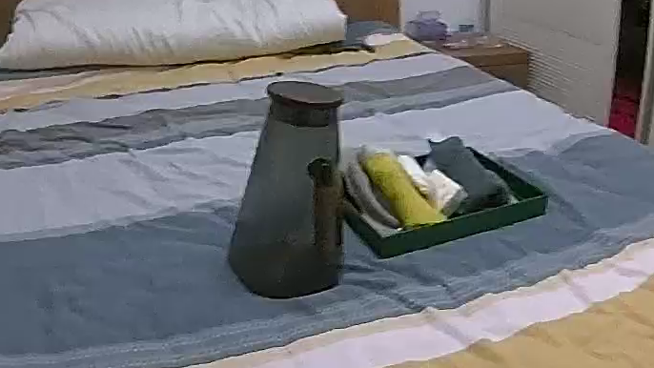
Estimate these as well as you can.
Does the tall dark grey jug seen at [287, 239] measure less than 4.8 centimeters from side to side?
no
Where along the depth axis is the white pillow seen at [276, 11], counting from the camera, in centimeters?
Seen from the camera, the white pillow seen at [276, 11] lies at a depth of 139.3 centimeters.
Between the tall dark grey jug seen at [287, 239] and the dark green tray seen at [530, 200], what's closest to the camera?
In this photo, of the tall dark grey jug seen at [287, 239] and the dark green tray seen at [530, 200], the one closer to the camera is the tall dark grey jug.
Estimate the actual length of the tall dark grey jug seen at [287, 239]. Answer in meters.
A ruler laid along the tall dark grey jug seen at [287, 239] would read about 0.236 meters.
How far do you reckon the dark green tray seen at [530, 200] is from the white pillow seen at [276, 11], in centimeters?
Going straight from the dark green tray seen at [530, 200] to the white pillow seen at [276, 11] covers 87.0 centimeters.
